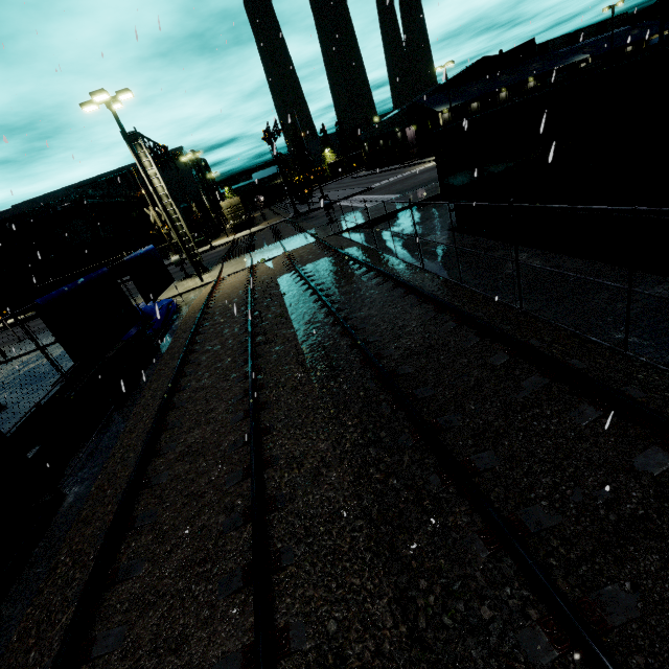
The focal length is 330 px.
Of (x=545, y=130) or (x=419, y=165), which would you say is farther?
(x=419, y=165)

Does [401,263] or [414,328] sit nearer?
[414,328]

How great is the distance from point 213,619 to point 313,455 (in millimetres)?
2135

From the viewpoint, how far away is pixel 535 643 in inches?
98.2

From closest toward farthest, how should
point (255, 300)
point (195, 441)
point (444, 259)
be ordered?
1. point (195, 441)
2. point (444, 259)
3. point (255, 300)

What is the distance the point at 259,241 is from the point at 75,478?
26.5m

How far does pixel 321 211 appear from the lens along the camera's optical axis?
36.7 m

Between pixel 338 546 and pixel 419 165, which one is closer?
pixel 338 546

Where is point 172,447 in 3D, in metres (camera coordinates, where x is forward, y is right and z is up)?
(6.19, -2.99, -2.10)

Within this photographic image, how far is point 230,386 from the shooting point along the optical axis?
759 cm

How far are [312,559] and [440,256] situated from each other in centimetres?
999

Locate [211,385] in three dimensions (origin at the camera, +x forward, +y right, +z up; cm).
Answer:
(795, -292, -120)

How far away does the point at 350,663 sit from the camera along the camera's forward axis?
277 cm

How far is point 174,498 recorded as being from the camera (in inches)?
199

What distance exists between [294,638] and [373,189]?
41.6m

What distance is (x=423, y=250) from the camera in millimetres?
12625

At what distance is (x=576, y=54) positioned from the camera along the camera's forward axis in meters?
48.7

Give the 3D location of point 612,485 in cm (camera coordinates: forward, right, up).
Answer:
(328, 272, -148)

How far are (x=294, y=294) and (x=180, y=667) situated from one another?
10.3 m

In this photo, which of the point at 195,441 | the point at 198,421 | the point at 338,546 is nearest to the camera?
the point at 338,546

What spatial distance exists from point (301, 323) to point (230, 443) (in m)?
4.60

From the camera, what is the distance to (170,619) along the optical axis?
11.5ft

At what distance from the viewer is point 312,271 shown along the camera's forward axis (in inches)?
561
